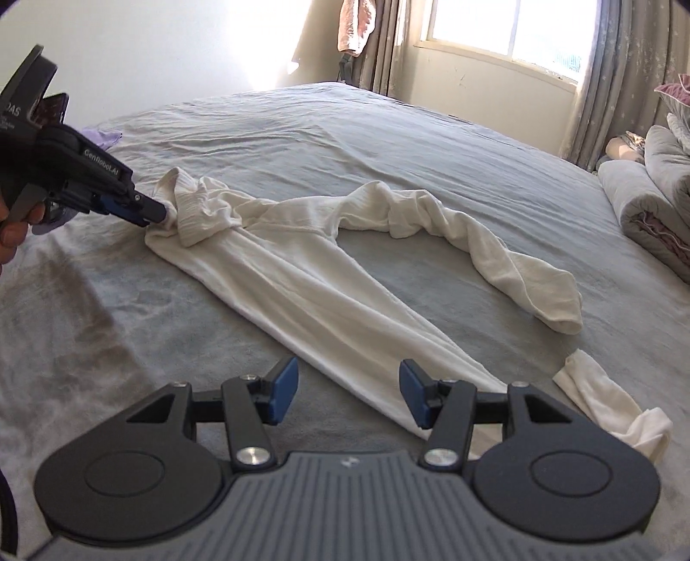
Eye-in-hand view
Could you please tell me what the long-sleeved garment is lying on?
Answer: The garment is lying on a bed covered with a grey sheet.
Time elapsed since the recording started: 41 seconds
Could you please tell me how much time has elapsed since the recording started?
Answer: 41 seconds
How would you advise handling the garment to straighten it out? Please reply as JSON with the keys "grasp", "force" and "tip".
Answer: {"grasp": "pinch the fabric at an edge or sleeve end", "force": "gentle", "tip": "pull the sleeves out slowly and smooth the creases without dragging the sheet"}
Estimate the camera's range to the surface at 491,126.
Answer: The camera is 201.3 centimetres from the surface at 491,126.
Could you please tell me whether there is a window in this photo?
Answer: Yes, there is a bright window in the background.
